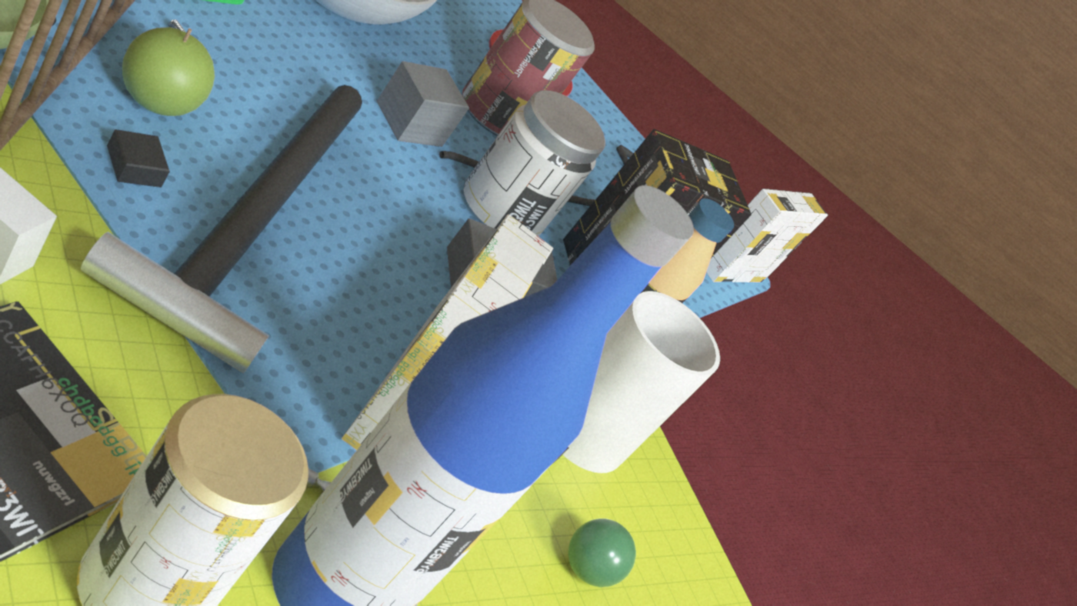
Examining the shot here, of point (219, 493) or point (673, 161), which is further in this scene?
point (673, 161)

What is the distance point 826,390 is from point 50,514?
2.13 metres

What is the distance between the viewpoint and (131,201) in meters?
0.78

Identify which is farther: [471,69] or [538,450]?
[471,69]

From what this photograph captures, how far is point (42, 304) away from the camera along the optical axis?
68.5 centimetres

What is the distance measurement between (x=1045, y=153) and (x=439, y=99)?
252.9cm

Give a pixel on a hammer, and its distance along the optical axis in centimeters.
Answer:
(221, 246), 75.6 centimeters

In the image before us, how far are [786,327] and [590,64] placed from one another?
0.82m

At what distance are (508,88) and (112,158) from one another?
1.235 ft

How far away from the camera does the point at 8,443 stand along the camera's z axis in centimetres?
60.4

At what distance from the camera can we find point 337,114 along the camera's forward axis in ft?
3.03

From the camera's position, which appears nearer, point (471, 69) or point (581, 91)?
point (471, 69)

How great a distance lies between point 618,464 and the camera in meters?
0.86

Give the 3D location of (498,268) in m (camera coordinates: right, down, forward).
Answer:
(-0.025, -0.022, 0.778)

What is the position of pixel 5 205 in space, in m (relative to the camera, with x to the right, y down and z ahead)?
(-0.287, -0.052, 0.661)

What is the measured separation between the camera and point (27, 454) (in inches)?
23.86

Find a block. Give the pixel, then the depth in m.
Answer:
(421,104), 0.969 m

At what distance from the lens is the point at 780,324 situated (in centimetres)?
262.7

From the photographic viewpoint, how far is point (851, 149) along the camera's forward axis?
3274mm
